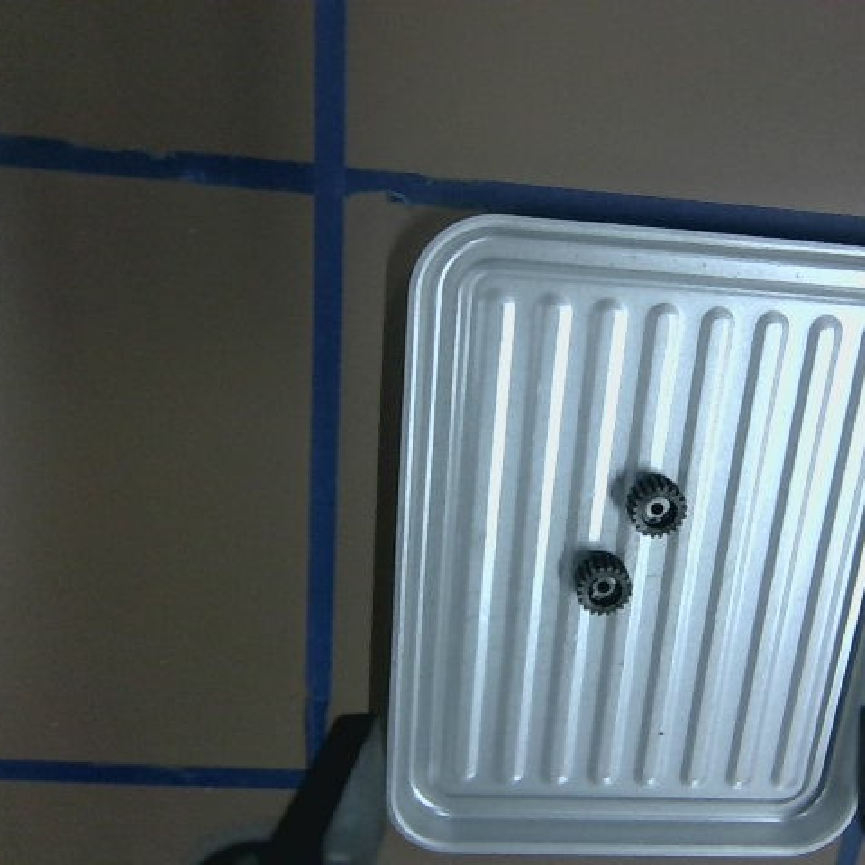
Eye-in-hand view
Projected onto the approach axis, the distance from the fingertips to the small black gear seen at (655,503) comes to 15.6cm.
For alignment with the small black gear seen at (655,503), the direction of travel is right.
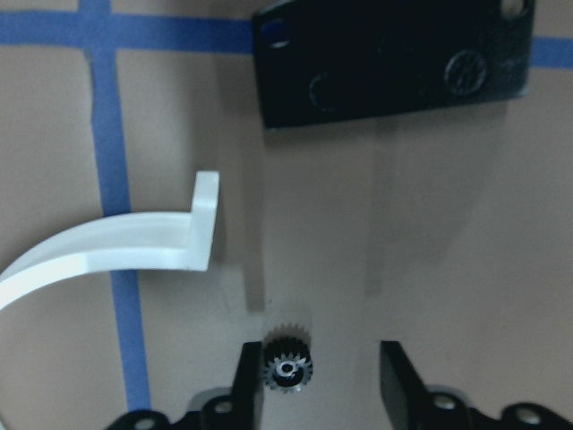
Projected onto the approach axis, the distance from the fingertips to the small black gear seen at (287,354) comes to 1.3cm.
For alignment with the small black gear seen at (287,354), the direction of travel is left.
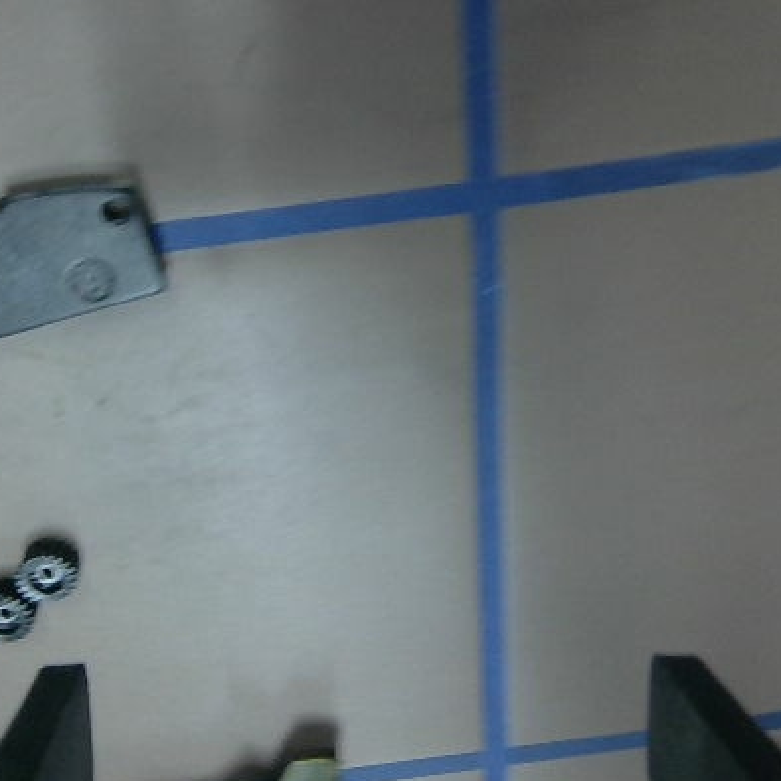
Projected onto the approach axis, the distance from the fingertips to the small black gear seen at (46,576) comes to 16.7cm.
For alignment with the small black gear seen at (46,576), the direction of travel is left.
